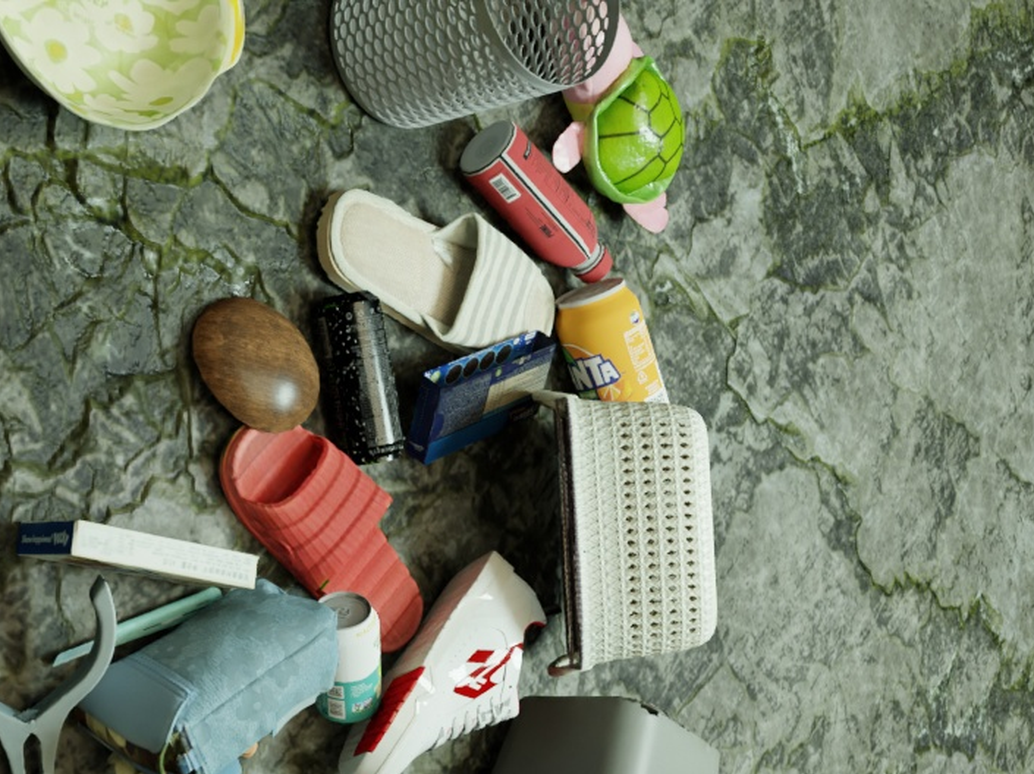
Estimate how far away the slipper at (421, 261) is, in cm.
115.5
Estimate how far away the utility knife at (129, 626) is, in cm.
98.7
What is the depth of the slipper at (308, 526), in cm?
107.7
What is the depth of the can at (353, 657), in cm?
106.1
